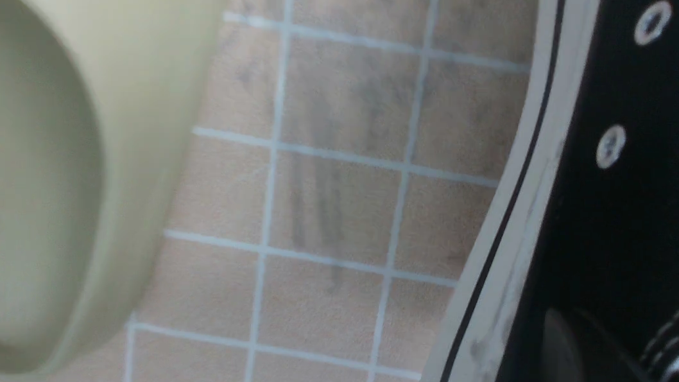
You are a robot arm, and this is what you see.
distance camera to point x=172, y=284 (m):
0.237
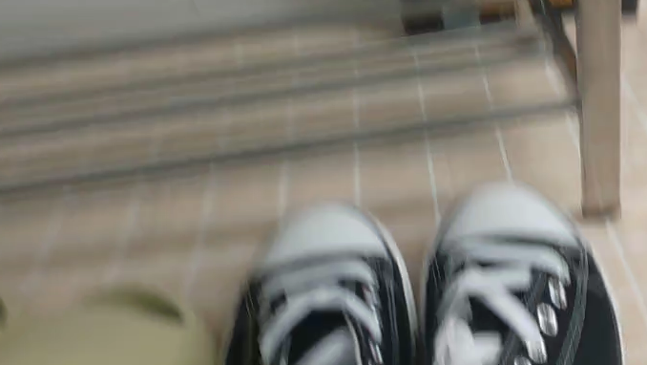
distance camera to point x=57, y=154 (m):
0.573
